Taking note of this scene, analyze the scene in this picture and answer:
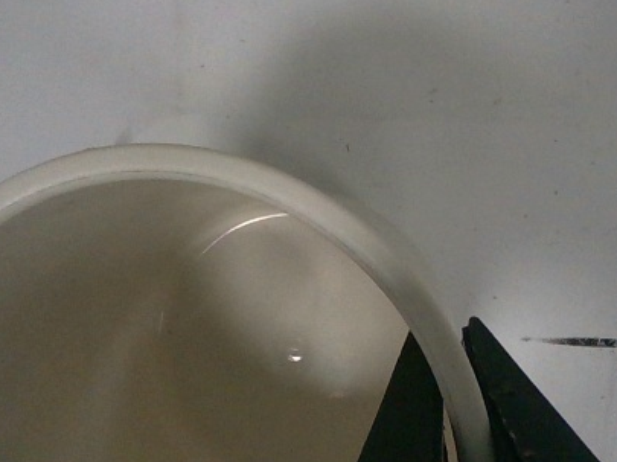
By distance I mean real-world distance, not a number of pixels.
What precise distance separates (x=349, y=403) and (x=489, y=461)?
8.4 cm

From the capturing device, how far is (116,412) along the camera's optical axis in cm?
14.8

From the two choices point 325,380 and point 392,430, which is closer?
point 392,430

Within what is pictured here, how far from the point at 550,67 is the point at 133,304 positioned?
13.2cm

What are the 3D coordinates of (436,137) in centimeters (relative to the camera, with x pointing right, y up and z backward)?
(3.8, 2.8, -17.7)

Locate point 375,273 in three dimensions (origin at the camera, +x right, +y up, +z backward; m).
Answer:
(0.009, -0.006, -0.080)

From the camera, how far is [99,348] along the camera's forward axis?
144 mm

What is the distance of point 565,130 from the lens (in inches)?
6.66

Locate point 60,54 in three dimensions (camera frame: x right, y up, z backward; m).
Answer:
(-0.082, 0.059, -0.206)

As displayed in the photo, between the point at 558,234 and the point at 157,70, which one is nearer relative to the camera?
the point at 558,234

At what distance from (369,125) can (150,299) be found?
8.0 cm

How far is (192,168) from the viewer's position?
0.265ft

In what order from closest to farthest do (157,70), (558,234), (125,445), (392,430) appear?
(392,430)
(125,445)
(558,234)
(157,70)

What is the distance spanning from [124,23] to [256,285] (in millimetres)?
103

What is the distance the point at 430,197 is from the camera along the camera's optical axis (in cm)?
17.7

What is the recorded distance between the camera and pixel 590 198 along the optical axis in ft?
0.547

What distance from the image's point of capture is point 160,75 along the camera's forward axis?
19.8cm

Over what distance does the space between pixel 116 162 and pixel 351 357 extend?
0.309 feet

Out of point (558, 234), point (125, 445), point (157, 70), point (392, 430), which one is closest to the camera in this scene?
point (392, 430)

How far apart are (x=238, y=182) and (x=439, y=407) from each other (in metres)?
0.038

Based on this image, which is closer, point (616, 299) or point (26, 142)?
point (616, 299)

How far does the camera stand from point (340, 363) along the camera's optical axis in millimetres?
158

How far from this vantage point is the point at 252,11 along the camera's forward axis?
0.630 feet
